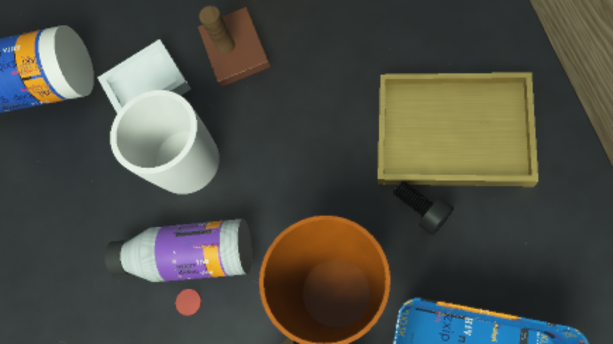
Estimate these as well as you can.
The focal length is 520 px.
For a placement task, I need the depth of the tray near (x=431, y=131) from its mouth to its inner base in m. 0.010 metres.
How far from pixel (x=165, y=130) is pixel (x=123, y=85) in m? 0.081 metres.
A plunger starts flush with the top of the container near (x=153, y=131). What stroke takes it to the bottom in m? 0.068 metres.
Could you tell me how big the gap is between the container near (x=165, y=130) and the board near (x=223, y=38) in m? 0.049 metres.
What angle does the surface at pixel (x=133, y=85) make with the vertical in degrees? 90°.
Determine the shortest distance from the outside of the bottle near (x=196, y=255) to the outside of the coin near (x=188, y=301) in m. 0.013 metres.
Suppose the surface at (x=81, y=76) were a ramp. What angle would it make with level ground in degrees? 90°.
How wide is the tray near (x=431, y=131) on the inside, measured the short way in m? 0.093 metres.
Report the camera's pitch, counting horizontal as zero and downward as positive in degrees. 69°.
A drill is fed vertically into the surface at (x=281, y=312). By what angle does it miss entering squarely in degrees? 81°.
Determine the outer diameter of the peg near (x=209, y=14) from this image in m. 0.019 metres.
